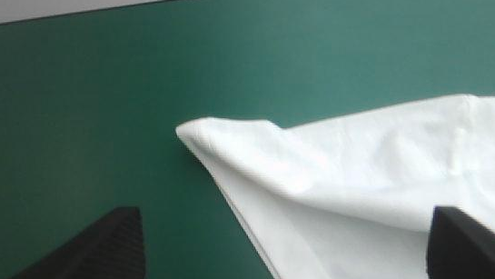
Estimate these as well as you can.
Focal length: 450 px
Query: how far forward along the approach axis is the cloth at [333, 198] relative to the finger tips
Use m. Return JSON.
Result: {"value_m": 0.131}
Query: Would you say the cloth at [333, 198] is left or right of the gripper? Return JSON.
Result: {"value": "right"}
